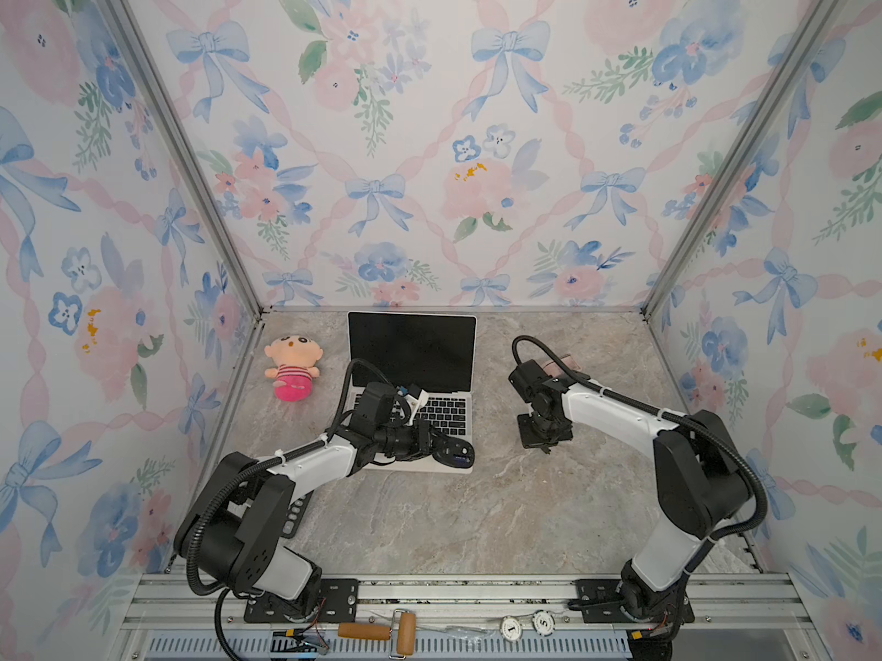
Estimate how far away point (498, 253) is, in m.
1.11
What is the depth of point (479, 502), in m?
0.88
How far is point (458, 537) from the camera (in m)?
0.83
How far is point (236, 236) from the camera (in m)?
1.06
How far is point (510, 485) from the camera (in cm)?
89.8
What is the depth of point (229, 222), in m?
1.03
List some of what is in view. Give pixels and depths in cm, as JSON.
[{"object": "pink plush doll", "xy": [295, 357], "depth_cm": 103.5}]
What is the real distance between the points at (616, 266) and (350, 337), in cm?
75.8
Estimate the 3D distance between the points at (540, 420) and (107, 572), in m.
0.79
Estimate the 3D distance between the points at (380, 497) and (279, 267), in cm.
68.4
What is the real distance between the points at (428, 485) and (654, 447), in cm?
51.7
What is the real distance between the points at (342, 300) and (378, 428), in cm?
58.5
